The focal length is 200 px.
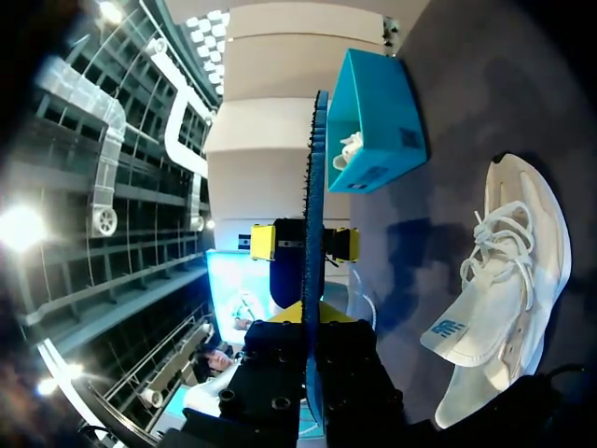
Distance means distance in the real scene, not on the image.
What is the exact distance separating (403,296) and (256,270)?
1.411m

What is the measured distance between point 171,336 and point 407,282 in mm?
6983

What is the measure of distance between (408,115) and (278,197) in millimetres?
1584

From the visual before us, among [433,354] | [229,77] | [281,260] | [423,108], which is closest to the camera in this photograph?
[281,260]

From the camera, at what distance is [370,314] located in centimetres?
61.0

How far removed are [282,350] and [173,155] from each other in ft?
20.676

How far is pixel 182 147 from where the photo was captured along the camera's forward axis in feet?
15.095

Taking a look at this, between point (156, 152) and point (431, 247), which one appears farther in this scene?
point (156, 152)

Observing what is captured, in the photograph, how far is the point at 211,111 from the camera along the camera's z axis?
5425 mm

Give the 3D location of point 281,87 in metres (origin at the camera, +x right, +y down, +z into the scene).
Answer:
(-0.313, -1.479, 1.637)

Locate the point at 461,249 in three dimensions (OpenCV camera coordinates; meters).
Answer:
(0.235, 0.031, 0.241)

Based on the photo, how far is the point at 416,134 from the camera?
313 mm

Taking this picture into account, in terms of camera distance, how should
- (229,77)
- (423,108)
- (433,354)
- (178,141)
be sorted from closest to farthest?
(433,354) < (423,108) < (229,77) < (178,141)

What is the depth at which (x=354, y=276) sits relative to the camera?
2.692ft

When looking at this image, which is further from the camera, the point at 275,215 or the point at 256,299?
the point at 275,215

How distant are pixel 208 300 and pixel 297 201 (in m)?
7.049

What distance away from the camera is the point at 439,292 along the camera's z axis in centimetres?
28.6

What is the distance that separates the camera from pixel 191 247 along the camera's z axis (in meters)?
6.403

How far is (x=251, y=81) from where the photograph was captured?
1524 mm

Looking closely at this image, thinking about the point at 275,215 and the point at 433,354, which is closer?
the point at 433,354

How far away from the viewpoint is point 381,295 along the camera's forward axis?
534 millimetres

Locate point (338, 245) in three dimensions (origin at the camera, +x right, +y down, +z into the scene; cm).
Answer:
(2.9, 1.8, 21.3)

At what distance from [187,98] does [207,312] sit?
308.31 inches
